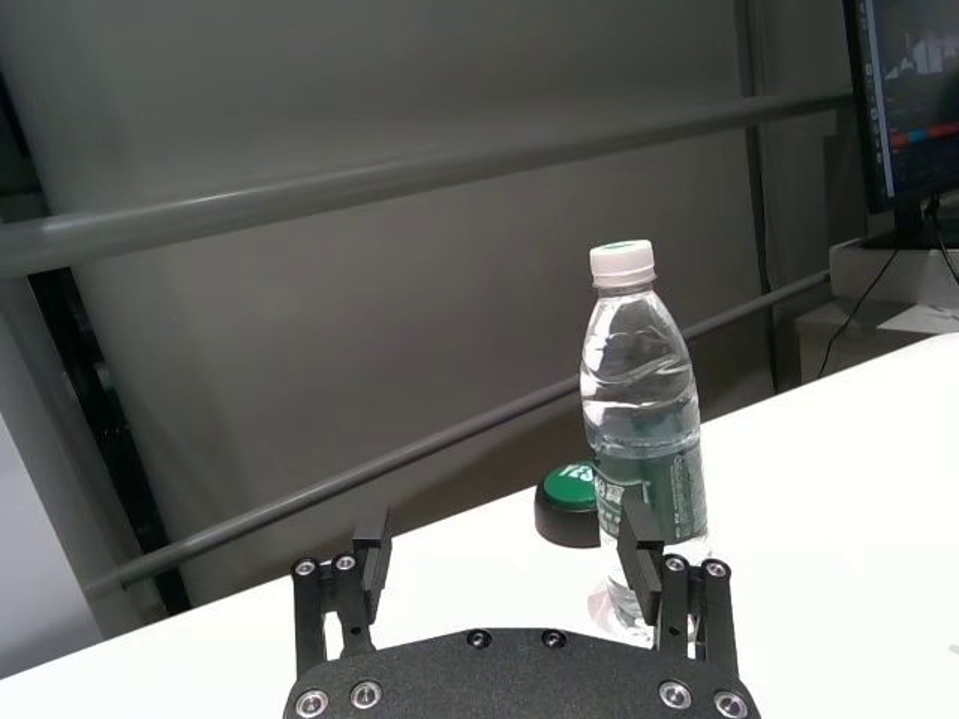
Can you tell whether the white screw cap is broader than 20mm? yes
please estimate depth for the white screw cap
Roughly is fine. about 291mm
